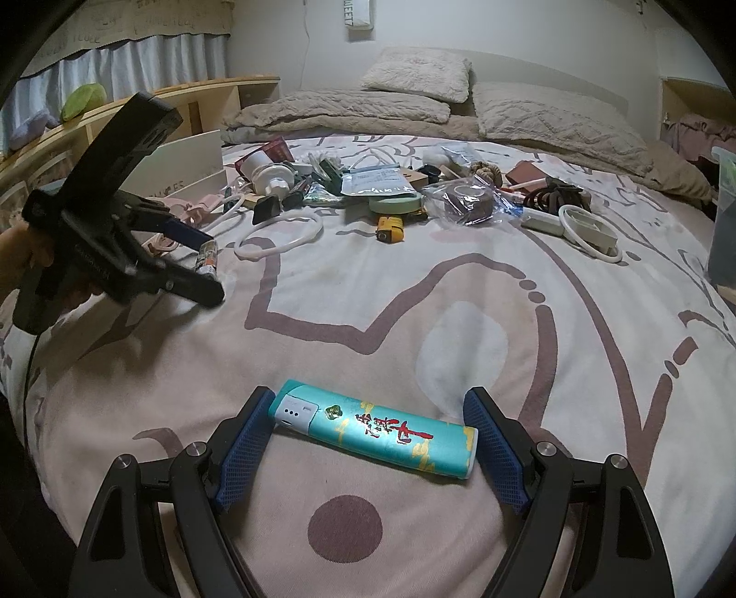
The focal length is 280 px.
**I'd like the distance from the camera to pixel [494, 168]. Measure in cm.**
26.4cm

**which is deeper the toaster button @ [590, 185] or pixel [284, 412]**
Not found

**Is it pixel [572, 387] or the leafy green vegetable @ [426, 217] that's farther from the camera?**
No leafy green vegetable in this image

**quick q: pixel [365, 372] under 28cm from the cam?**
Yes

